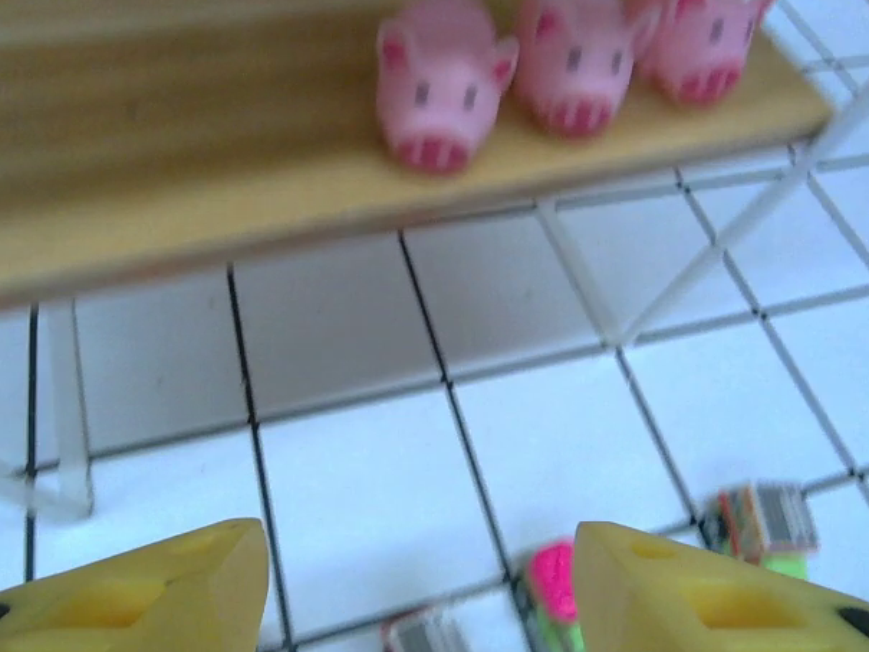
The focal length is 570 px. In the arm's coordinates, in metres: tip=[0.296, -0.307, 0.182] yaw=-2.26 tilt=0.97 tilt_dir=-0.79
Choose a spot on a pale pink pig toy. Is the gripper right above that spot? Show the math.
Pale pink pig toy: at (578, 42)
Where the gripper would land: (359, 609)
Offset right in the picture ≈ 0.039 m
Offset up in the picture ≈ 0.118 m
Picture right, in the arm's axes = (cos(yaw), sin(yaw)) = (cos(-2.26), sin(-2.26)) = (-0.636, -0.772)
Picture up, in the arm's axes = (-sin(yaw), cos(yaw)) = (0.772, -0.636)
Move = offset right · picture right + offset up · picture up = 0.039 · (-0.636, -0.772) + 0.118 · (0.772, -0.636) = (0.066, -0.105) m
Goal = tip + move = (0.296, -0.307) + (0.066, -0.105) = (0.362, -0.412) m
Distance to move = √(0.066² + (-0.105)²) = 0.124 m
Lined up (within 0.02 m)? 0.124 ≥ 0.02, so no
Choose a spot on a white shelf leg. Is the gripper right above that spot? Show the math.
White shelf leg: at (747, 216)
Where the gripper would land: (359, 609)
Offset right in the picture ≈ 0.132 m
Offset up in the picture ≈ 0.127 m
Picture right, in the arm's axes = (cos(yaw), sin(yaw)) = (cos(-2.26), sin(-2.26)) = (-0.636, -0.772)
Picture up, in the arm's axes = (-sin(yaw), cos(yaw)) = (0.772, -0.636)
Move = offset right · picture right + offset up · picture up = 0.132 · (-0.636, -0.772) + 0.127 · (0.772, -0.636) = (0.014, -0.183) m
Goal = tip + move = (0.296, -0.307) + (0.014, -0.183) = (0.310, -0.490) m
Distance to move = √(0.014² + (-0.183)²) = 0.184 m
Lined up (within 0.02 m)? 0.184 ≥ 0.02, so no
